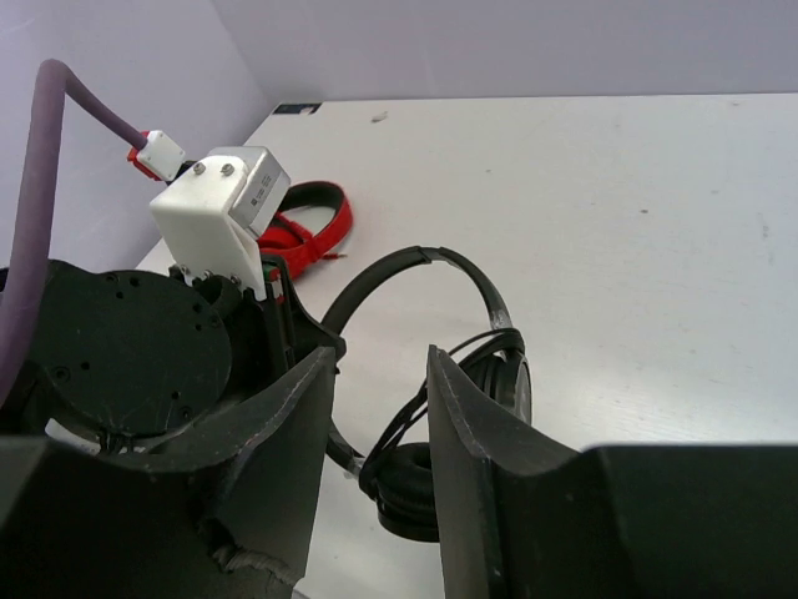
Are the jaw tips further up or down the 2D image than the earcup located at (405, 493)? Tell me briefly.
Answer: The jaw tips are further up in the 2D image.
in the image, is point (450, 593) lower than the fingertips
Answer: Yes.
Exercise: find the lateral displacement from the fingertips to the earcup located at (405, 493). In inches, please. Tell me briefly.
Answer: Just about 0.4 inches right.
